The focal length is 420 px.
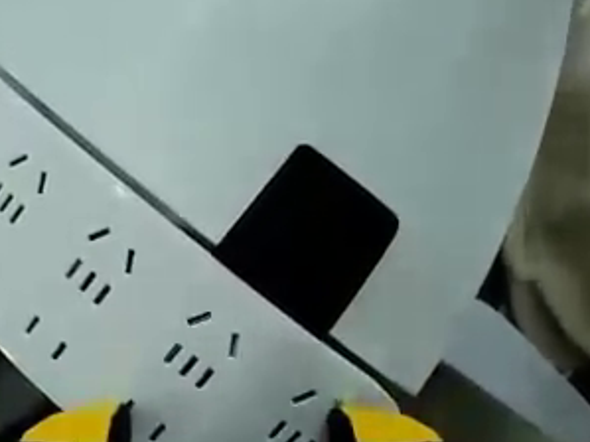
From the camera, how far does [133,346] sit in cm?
11.8

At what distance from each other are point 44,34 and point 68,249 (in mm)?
103

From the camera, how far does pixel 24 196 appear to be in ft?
0.389

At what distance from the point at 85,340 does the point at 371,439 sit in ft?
0.297

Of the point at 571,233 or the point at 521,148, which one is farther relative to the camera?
the point at 571,233

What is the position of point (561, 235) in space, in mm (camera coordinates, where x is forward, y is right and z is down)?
(285, 217, 12)

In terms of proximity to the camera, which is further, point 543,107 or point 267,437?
point 543,107

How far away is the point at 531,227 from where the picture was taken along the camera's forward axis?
310 mm

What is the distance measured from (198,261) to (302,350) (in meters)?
0.044

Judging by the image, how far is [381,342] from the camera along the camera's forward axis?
0.149 metres

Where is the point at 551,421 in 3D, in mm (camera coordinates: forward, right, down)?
(263, 218, 159)

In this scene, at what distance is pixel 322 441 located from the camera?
0.408 feet

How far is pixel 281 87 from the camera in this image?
0.162 metres

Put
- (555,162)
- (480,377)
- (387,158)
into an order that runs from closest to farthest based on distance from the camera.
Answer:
(387,158) → (480,377) → (555,162)

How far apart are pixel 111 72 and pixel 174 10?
4.1 cm

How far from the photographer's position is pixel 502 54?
0.199 meters

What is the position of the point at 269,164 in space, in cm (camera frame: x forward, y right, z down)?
(15.4, -0.9, -2.1)

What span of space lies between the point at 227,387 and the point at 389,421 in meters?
0.052

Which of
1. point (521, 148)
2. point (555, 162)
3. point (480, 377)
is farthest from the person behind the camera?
point (555, 162)

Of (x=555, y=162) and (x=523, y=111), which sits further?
(x=555, y=162)

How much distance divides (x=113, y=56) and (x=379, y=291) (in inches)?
5.59

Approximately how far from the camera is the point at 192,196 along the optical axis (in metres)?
0.145

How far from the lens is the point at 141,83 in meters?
0.150
